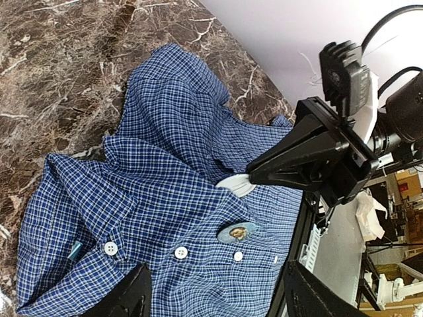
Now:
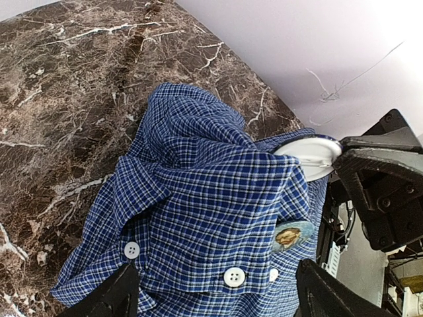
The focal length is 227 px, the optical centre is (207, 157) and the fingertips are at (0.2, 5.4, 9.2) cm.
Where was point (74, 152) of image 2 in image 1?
[58, 123]
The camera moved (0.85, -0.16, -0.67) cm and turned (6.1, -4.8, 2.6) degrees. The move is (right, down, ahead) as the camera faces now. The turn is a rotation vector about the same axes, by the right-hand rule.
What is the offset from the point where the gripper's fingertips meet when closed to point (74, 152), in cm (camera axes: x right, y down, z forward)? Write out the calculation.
Same point in image 1: (58, 123)
Lens distortion: too large to triangulate
Estimated depth ~ 25.0 cm
Right of the camera ~ -16.6 cm
Down from the camera ~ -0.7 cm
Offset = (right, down, depth) - fingertips = (-16.6, -0.7, 25.0) - (0.2, 5.4, 9.2) = (-16.8, -6.1, 15.8) cm
Is that point where the fingertips would close? no
